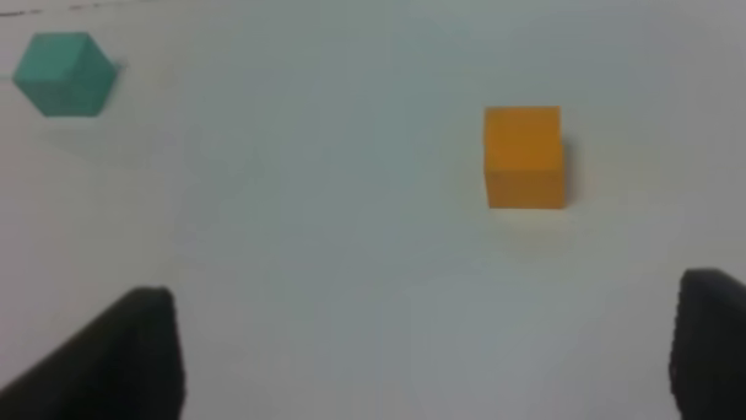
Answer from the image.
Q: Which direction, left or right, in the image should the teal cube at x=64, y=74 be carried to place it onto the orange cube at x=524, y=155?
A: right
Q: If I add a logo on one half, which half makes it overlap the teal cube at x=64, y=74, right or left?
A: left
